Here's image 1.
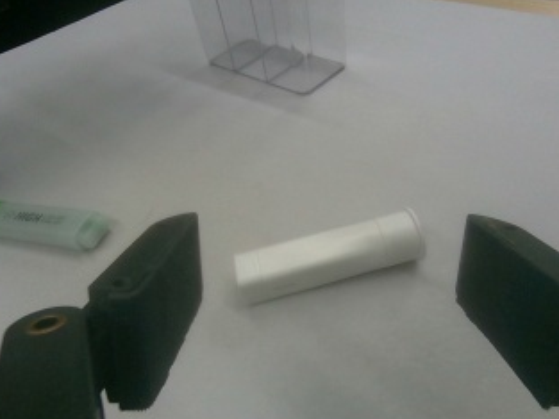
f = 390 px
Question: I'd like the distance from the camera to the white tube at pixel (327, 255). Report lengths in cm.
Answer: 17.9

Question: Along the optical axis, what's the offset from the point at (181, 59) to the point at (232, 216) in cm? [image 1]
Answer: -16.0

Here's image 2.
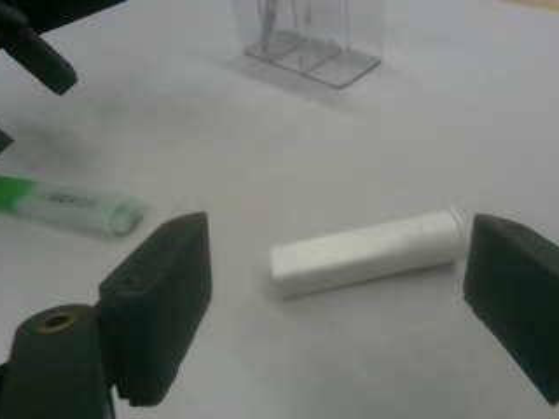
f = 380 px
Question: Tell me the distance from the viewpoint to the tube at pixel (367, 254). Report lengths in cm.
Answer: 16.9

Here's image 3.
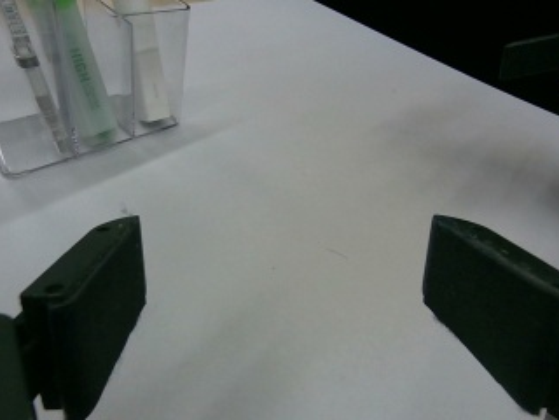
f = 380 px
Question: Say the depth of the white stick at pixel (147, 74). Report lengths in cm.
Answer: 23.7

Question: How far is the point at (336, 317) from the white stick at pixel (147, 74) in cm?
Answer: 18.6

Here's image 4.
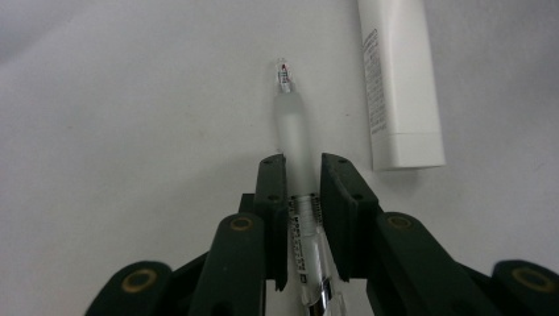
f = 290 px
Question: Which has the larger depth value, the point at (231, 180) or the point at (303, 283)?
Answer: point at (231, 180)

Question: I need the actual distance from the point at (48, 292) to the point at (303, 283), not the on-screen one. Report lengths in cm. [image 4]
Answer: 9.1

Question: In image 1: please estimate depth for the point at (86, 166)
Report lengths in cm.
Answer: 29.3

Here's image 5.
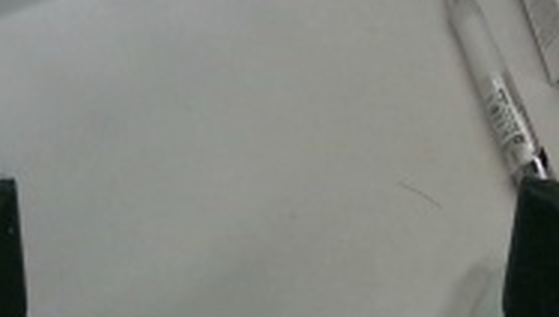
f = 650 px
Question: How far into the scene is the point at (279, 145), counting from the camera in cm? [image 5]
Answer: 20.8

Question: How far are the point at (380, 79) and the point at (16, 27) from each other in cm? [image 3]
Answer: 37.9

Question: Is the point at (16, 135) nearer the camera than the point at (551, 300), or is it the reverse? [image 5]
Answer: point at (551, 300)

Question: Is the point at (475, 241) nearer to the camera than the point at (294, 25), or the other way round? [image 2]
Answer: point at (475, 241)

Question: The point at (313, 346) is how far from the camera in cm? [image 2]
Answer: 16.6

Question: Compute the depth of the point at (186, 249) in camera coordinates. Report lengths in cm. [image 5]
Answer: 17.8

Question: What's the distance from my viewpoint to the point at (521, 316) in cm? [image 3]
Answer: 7.4

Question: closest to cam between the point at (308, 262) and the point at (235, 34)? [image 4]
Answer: point at (308, 262)

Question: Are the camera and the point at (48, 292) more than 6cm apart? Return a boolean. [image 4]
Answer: true

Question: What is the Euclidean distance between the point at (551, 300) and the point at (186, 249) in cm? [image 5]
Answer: 10.6

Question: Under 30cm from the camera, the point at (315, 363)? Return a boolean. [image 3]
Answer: true

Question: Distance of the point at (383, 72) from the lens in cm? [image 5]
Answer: 23.9

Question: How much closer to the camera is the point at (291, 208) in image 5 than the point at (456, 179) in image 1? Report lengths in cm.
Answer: 3.3

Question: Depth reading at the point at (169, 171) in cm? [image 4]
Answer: 11.1

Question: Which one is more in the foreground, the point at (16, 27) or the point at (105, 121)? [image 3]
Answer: point at (16, 27)

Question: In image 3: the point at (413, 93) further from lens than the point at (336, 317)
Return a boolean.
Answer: true

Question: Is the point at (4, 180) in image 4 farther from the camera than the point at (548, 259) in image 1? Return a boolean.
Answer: true

